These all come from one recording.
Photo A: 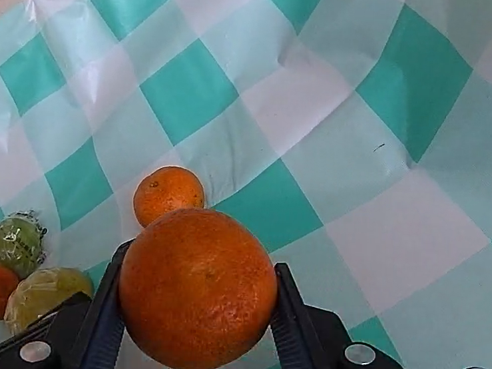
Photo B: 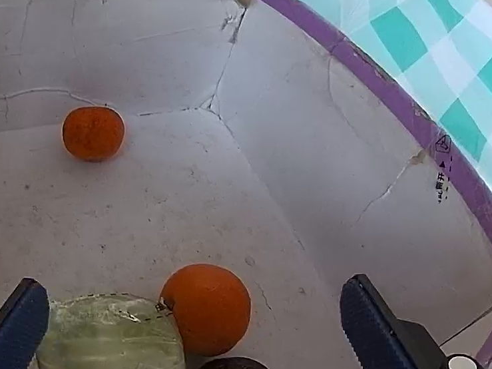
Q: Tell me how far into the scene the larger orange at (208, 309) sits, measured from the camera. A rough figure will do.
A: The depth is 0.18 m.
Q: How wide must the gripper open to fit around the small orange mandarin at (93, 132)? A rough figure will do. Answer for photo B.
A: The small orange mandarin at (93, 132): about 0.04 m.
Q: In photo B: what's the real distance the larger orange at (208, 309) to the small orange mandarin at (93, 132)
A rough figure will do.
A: Approximately 0.13 m.
